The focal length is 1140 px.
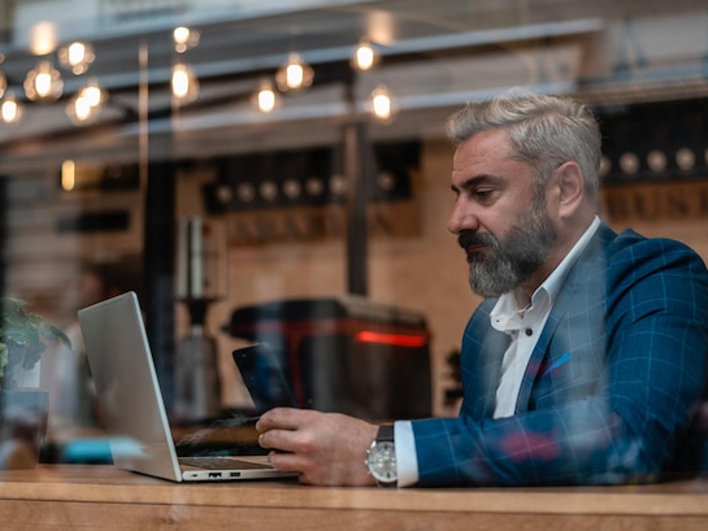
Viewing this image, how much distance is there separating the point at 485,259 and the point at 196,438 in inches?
18.0

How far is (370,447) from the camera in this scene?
1.19m

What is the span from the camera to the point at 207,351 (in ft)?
14.4

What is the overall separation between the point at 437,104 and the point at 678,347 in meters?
4.70

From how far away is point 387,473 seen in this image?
117 centimetres

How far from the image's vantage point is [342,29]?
5.12 metres

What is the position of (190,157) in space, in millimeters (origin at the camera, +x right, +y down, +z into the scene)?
(-976, -643, 6791)

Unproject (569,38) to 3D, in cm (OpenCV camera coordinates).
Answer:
(100, -105, 527)

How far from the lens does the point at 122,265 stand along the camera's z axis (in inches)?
245

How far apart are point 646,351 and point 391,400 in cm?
291

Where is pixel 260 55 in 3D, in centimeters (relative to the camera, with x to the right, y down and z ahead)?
(-44, -98, 530)

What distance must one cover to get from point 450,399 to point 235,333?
7.87 ft

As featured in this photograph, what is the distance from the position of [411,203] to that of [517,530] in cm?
542

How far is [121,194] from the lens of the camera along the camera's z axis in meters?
6.41

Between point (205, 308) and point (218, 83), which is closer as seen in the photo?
point (205, 308)

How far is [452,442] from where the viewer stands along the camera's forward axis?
117cm

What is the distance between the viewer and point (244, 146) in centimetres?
684

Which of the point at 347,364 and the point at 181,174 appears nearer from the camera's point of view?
the point at 347,364

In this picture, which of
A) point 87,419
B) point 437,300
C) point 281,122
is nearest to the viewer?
point 87,419

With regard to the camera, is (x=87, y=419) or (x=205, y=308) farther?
(x=205, y=308)

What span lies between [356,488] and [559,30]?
14.4 feet

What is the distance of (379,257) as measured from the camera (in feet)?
21.6

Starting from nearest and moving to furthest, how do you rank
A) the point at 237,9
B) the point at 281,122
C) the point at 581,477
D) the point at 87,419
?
the point at 581,477, the point at 87,419, the point at 237,9, the point at 281,122
